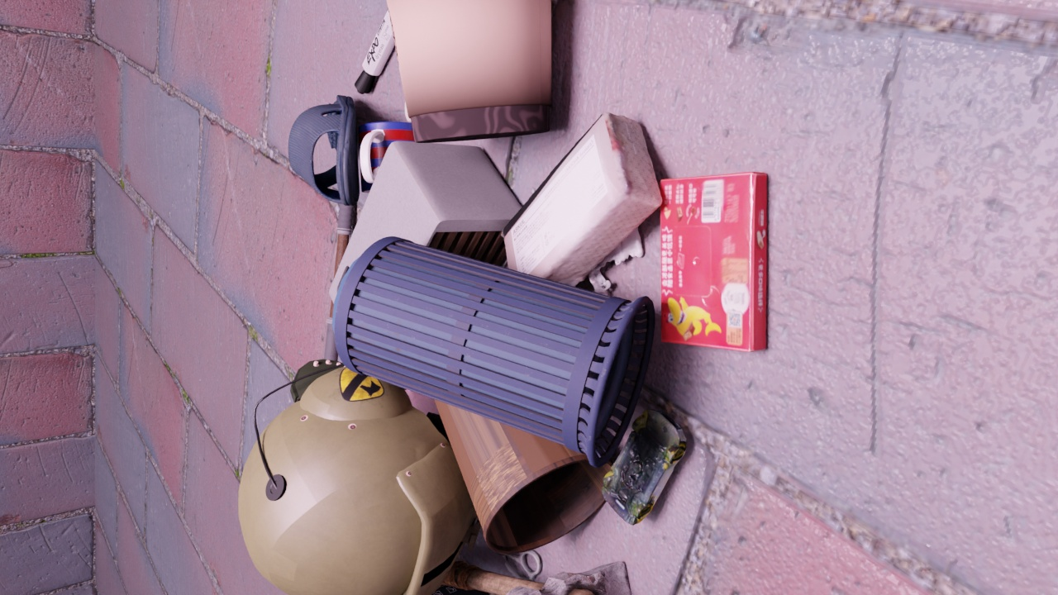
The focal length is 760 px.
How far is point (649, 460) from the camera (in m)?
0.634
